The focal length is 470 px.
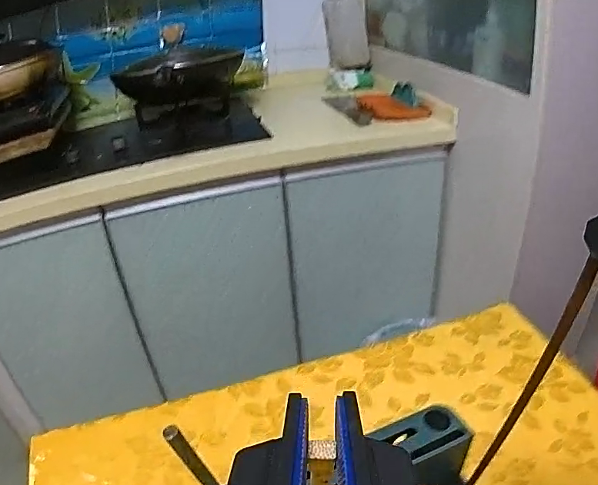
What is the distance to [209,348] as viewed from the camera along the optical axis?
3.605 ft

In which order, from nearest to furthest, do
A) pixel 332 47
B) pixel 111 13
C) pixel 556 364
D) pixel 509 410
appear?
pixel 509 410
pixel 556 364
pixel 111 13
pixel 332 47

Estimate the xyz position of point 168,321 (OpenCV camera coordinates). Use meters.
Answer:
(-0.295, 0.174, 1.030)

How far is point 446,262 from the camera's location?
1.135 meters

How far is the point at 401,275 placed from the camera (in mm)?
1157

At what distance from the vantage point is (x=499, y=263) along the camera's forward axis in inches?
36.33

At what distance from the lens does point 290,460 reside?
0.089m

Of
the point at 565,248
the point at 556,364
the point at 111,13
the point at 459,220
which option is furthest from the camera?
the point at 111,13

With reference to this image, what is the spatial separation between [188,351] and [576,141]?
0.952 m

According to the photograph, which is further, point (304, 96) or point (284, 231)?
point (304, 96)

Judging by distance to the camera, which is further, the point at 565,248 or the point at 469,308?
the point at 469,308

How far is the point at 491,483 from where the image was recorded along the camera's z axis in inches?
15.47

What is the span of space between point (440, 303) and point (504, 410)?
0.758m

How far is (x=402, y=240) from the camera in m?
1.106

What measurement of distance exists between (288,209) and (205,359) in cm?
42.6

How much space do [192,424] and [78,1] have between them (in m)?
1.183

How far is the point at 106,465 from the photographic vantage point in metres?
0.440

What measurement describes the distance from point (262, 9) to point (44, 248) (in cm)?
89.6

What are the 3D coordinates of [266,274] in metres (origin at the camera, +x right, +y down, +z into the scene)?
(-0.071, 0.069, 1.044)

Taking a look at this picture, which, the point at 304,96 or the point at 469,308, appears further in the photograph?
the point at 304,96

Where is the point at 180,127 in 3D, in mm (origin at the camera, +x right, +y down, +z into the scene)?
(-278, -273, 1074)

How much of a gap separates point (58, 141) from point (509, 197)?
106.8cm

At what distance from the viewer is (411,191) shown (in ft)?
3.417
